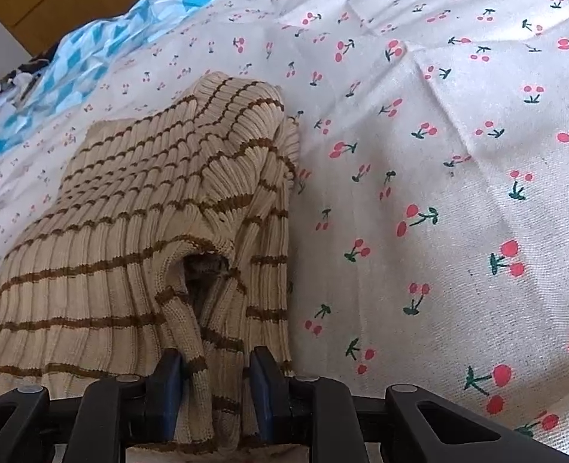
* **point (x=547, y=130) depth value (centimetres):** 15.9
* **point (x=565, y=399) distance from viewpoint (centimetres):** 9.2
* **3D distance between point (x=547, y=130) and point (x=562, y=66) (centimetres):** 5.3
